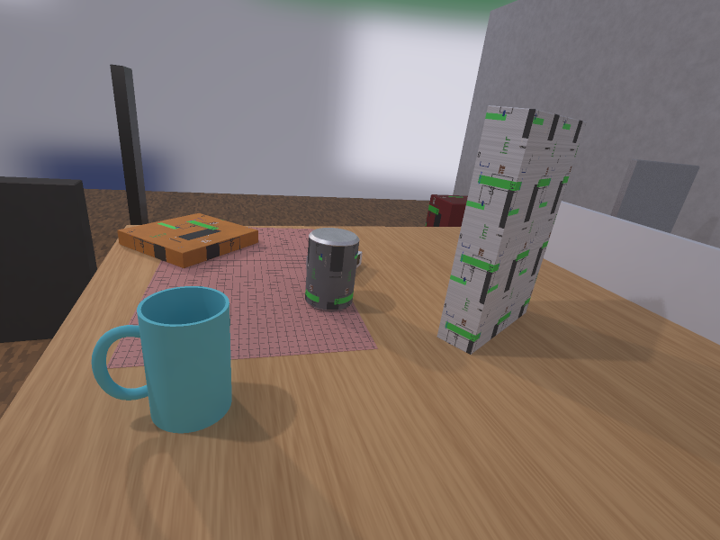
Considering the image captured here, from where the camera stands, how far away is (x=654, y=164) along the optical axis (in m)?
1.774

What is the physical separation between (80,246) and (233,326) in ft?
5.242

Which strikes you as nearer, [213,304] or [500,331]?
[213,304]

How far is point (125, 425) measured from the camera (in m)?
0.334

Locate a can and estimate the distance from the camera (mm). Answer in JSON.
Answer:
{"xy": [331, 268], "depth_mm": 529}

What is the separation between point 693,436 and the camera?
1.312 feet

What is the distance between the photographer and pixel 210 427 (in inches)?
13.44

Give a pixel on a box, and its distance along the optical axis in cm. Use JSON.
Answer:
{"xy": [187, 238], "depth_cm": 69.4}

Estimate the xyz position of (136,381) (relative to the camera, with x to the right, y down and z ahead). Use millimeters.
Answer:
(-229, 114, 385)

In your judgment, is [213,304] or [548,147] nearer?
[213,304]

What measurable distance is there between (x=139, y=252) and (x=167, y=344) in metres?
0.472

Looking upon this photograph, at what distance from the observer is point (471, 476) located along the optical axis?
1.064 feet

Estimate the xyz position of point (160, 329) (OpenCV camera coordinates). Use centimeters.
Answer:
(-15.5, 4.6, 29.2)

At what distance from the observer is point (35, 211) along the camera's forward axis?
5.123 feet

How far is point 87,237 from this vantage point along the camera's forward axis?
1707 millimetres

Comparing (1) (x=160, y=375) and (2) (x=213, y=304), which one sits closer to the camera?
(1) (x=160, y=375)

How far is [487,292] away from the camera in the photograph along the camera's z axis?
18.14 inches

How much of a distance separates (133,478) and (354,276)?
1.154 feet

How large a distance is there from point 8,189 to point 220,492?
184.5 cm

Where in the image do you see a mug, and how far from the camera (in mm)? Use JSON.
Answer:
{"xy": [177, 357], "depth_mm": 302}
